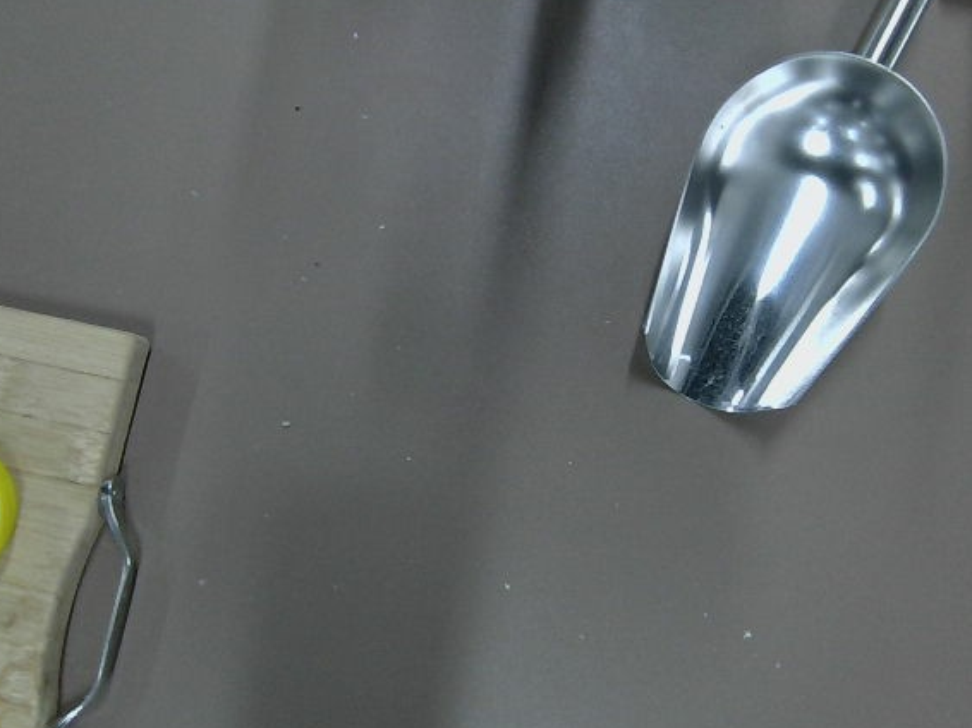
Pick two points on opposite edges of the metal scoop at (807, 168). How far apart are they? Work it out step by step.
Physical size ≈ 9.7 cm
Opposite edges: (723, 103), (915, 253)
Apparent size = √((915 - 723)² + (253 - 103)²) = 244 px
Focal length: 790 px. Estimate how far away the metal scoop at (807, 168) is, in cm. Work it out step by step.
Depth = focal length · physical size / apparent size = 790 · 9.7 / 244 = 31.4 cm
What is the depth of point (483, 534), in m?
0.340
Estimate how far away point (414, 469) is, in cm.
34.4
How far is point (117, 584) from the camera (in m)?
0.337
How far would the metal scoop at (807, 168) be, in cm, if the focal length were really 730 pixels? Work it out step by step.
Depth = focal length · physical size / apparent size = 730 · 9.7 / 244 = 29.0 cm
